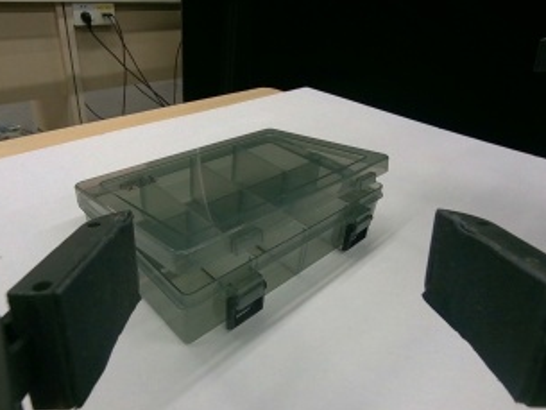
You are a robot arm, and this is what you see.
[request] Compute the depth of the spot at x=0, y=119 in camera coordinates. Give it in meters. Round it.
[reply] 2.01
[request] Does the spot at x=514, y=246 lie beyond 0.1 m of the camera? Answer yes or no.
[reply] No.
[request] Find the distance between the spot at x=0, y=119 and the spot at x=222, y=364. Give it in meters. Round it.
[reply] 2.38
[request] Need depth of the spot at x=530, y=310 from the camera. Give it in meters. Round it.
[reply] 0.07
